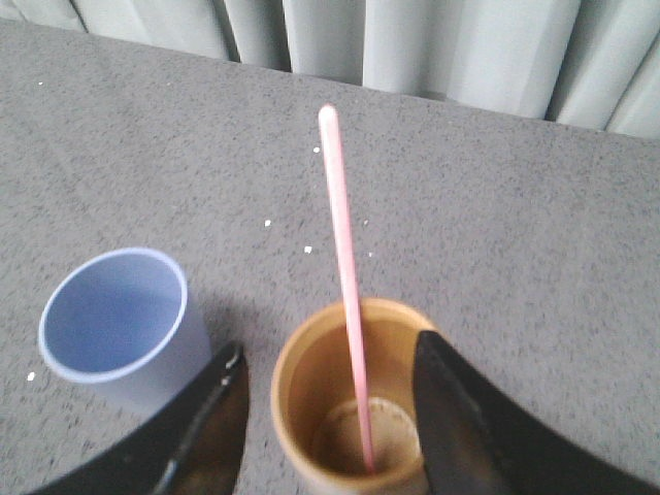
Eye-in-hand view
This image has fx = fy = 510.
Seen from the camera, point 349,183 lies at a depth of 46.0 cm.
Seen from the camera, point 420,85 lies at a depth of 53.8 cm.
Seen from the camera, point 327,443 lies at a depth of 30.8 cm.
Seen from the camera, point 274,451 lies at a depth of 32.6 cm.
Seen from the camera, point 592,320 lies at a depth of 36.6 cm.
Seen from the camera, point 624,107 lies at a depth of 45.7 cm.
